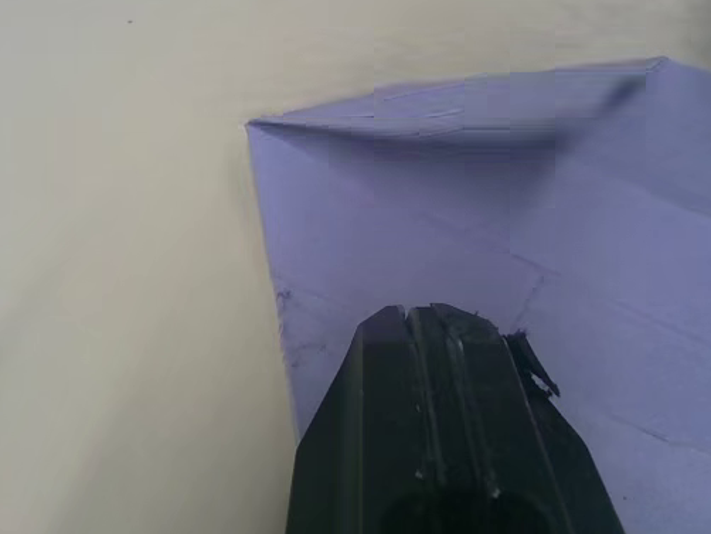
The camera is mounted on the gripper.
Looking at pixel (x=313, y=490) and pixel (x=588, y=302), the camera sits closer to pixel (x=313, y=490).
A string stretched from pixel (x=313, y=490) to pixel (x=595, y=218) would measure 0.080 m.
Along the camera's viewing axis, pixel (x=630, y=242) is 0.107 m out.
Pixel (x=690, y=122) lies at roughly 0.121 m from the camera.
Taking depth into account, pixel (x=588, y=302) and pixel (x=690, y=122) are 0.054 m apart.
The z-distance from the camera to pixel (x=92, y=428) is 0.104 m.
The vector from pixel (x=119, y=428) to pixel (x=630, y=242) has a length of 0.103 m.
